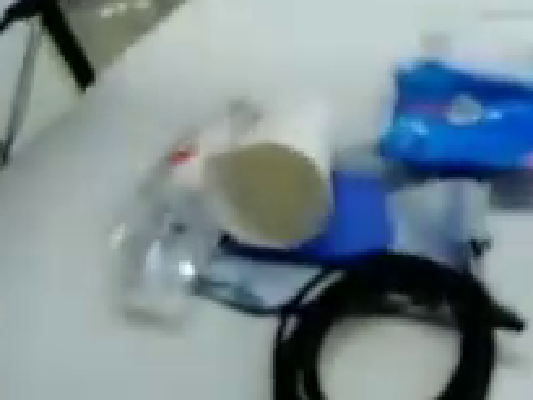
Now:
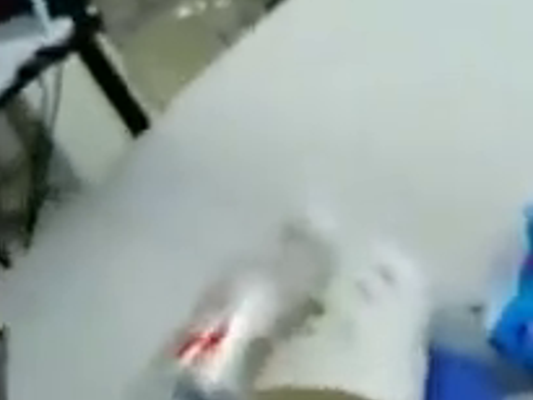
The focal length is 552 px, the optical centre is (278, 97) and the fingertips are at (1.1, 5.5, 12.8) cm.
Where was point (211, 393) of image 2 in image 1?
[175, 208]
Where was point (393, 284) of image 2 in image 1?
[309, 110]
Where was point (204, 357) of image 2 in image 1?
[177, 164]
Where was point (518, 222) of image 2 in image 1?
[390, 78]
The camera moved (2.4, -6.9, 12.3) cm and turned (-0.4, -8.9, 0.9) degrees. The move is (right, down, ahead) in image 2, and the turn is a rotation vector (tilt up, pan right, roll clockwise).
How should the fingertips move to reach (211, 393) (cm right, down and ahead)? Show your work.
In image 1: (175, 208)
Lens distortion: too large to triangulate
Depth: about 20.5 cm
Right of the camera: about -2.8 cm
Down from the camera: about 12.4 cm
From the fingertips = (right, down, depth) - fingertips = (-2.8, 12.4, 20.5) - (1.1, 5.5, 12.8) = (-3.9, 6.9, 7.7) cm
Would closing now pinch that exact spot? no
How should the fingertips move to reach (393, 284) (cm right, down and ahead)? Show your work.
In image 1: (309, 110)
Lens distortion: significant, but it mostly cancels in the depth
Without the rotation = (309, 110) rotated by (0.4, 8.9, -0.9) degrees = (397, 105)
Parallax in y = 105 - 284 = -179 px
Pixels from centre = 105 - 97 = 8 px
Depth = (focal length * move down - pixels from centre * move ahead) / parallax = (552 * (-6.9) - 8 * 12.3) / (-179) = (-3808.8 - 98.4) / (-179) = -3907.2 / (-179) = 21.8 cm
Right of the camera: about 4.8 cm
Down from the camera: about 7.8 cm
From the fingertips = (right, down, depth) - fingertips = (4.8, 7.8, 21.8) - (1.1, 5.5, 12.8) = (3.7, 2.3, 9.0) cm
Would closing now pinch that exact spot? no
